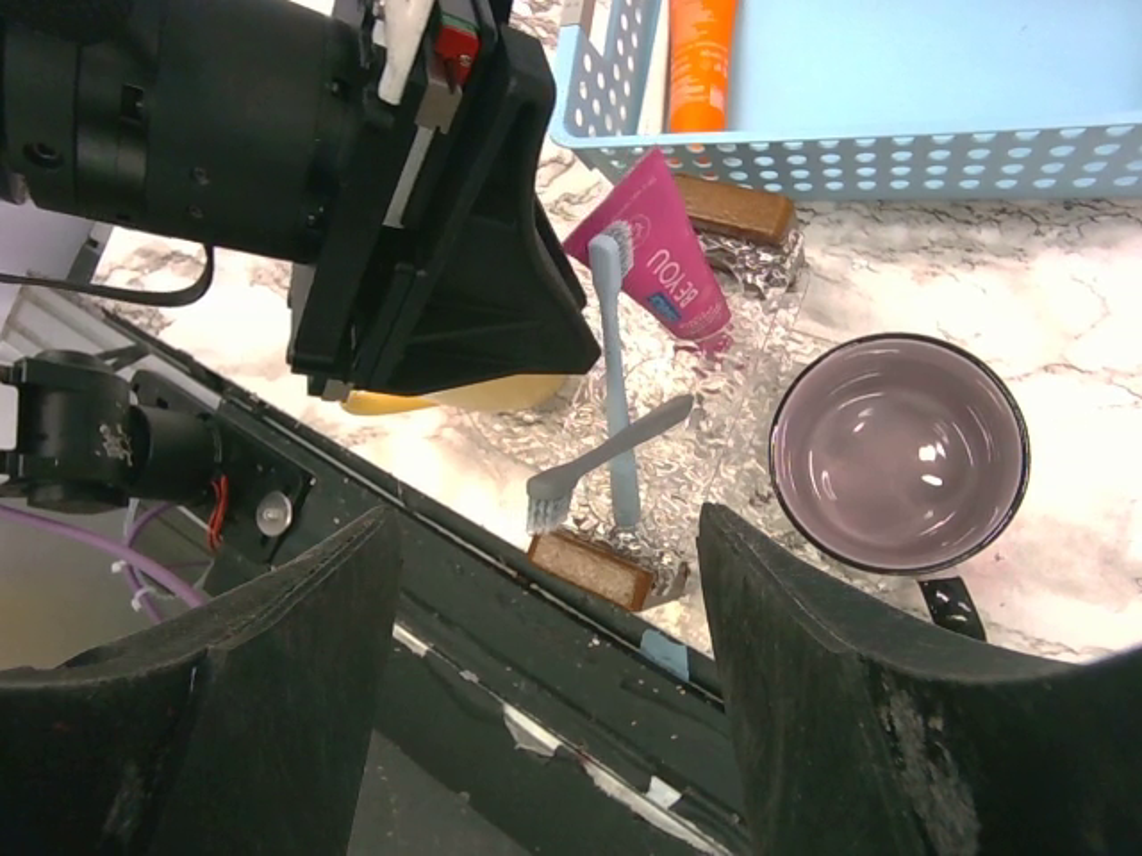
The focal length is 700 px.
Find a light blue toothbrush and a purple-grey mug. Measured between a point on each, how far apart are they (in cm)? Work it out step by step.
Light blue toothbrush: at (618, 393), depth ≈ 28.1 cm
Purple-grey mug: at (898, 455), depth ≈ 33.0 cm
Gap across the image ≈ 13.8 cm
Depth gap = 33.0 - 28.1 = 4.9 cm
Total distance = √(gap across the image² + depth gap²) = √(13.8² + 4.9²) = 14.6 cm
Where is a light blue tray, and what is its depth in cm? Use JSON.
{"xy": [891, 159], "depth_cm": 30.3}
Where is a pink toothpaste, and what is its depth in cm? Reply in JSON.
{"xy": [661, 261], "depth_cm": 26.3}
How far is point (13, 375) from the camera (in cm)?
36.4
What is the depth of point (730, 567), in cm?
11.6
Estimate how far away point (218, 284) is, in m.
0.532
